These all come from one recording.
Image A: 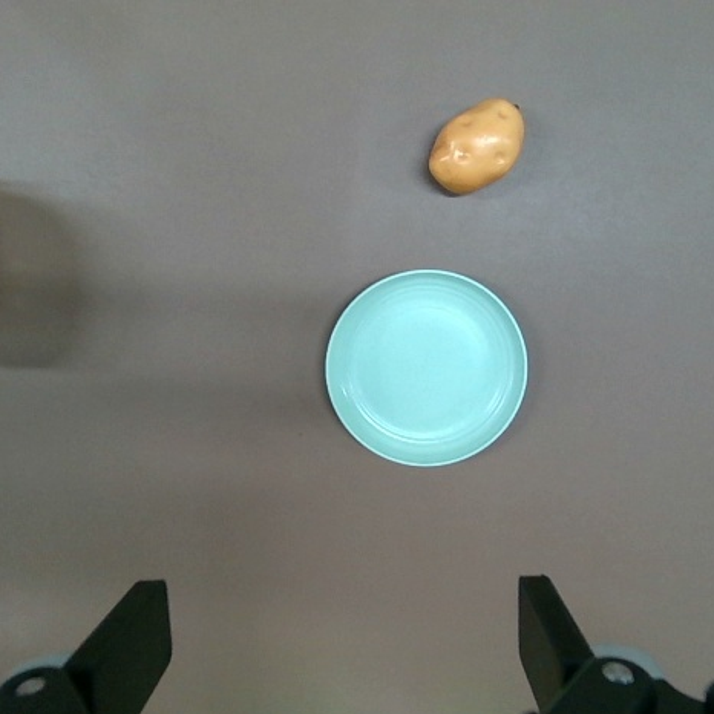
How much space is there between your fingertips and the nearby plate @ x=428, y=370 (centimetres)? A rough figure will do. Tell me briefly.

Around 44 cm, I'd say.

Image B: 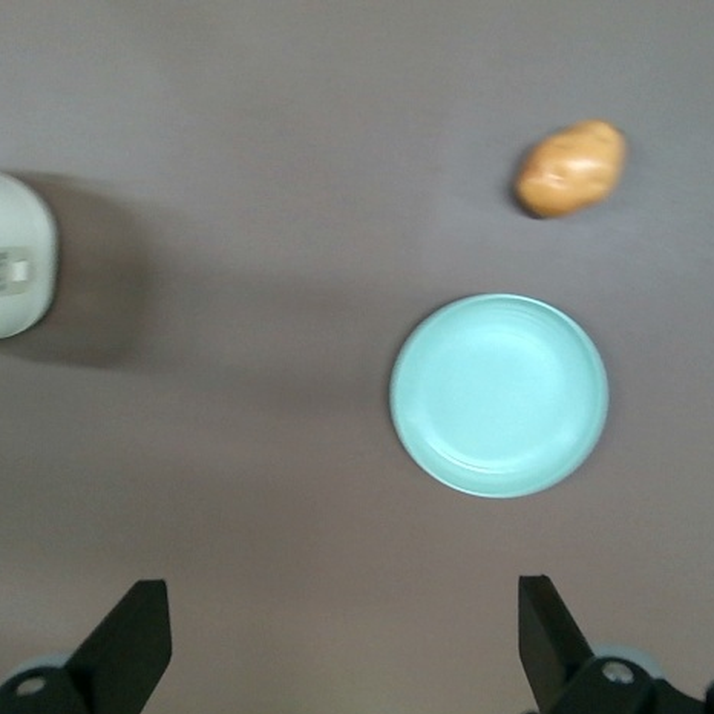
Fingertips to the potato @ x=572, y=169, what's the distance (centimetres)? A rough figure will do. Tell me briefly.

My estimate: 42 cm.

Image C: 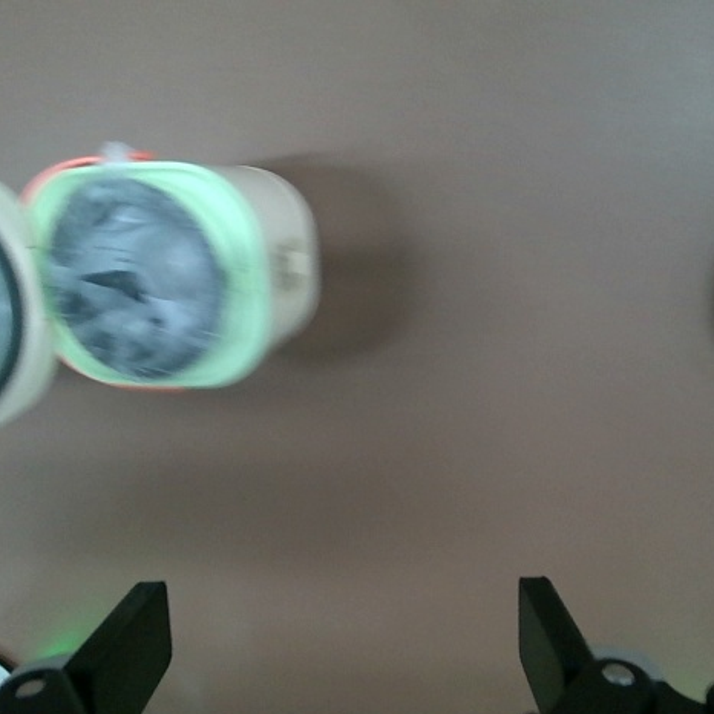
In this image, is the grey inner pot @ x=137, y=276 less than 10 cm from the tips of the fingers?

No

